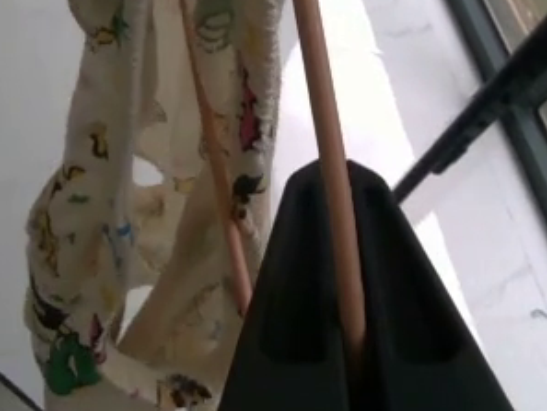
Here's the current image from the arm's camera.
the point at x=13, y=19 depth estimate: 135 centimetres.
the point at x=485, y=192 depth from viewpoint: 157 centimetres.
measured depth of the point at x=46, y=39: 136 centimetres.
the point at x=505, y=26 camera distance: 182 centimetres.
